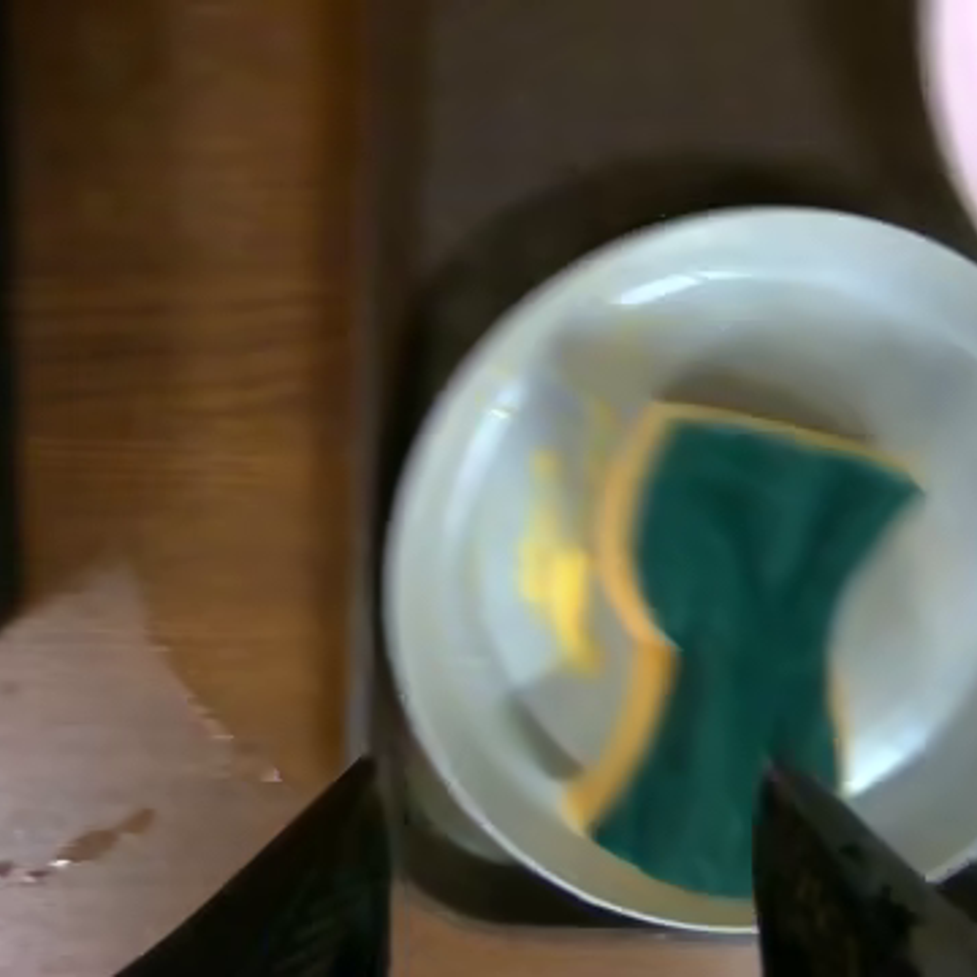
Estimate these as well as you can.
Is the straight-line distance from the robot's fingertips to the sponge more than 8.6 cm?

Yep

To be placed on the dark brown tray near x=573, y=118, does the sponge have to go down or up in the frame?

Up

Where the sponge is the reference, is the dark brown tray near x=573, y=118 right or left of it in the photo?

Left

